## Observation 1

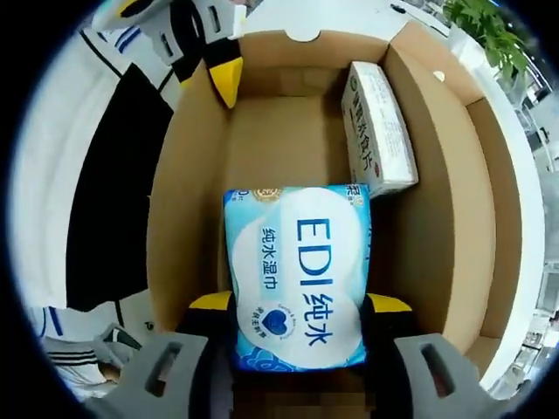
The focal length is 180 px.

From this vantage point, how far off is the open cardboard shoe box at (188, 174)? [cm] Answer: 10.5
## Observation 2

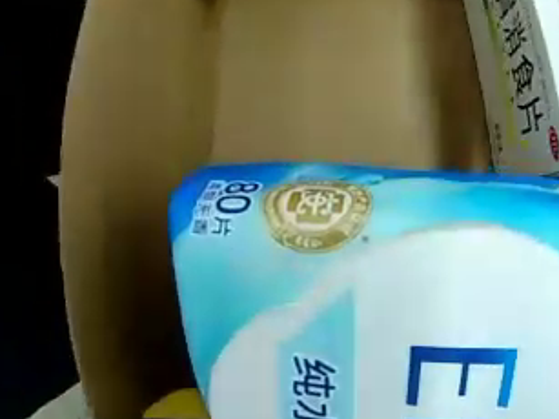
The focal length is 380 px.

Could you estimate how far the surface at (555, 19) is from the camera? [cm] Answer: 7.9
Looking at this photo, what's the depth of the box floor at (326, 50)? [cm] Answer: 15.7
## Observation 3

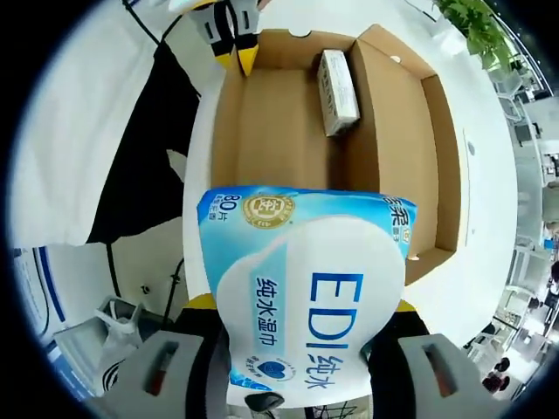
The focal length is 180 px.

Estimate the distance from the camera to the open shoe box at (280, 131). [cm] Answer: 23.7
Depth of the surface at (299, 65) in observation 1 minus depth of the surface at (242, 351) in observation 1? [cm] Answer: 4.4
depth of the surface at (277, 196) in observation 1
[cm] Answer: 10.5
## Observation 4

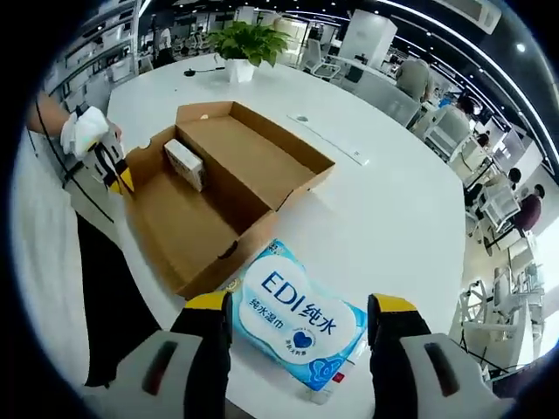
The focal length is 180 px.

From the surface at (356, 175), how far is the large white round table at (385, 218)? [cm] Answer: 13.3
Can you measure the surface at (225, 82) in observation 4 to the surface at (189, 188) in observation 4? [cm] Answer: 66.7
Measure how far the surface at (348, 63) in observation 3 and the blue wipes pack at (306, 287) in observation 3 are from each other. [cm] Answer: 27.3
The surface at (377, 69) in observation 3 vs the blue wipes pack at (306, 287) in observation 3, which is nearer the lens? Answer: blue wipes pack at (306, 287) in observation 3
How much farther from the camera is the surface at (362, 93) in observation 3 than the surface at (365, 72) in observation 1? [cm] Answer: 5.9
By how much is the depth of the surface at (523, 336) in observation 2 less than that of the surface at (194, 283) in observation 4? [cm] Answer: 11.8
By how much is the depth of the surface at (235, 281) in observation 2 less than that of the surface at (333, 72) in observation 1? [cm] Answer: 6.7
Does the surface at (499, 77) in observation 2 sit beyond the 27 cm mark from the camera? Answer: No
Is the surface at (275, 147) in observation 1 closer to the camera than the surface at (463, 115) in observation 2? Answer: No
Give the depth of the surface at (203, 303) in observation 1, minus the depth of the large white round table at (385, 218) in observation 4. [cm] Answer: -30.6
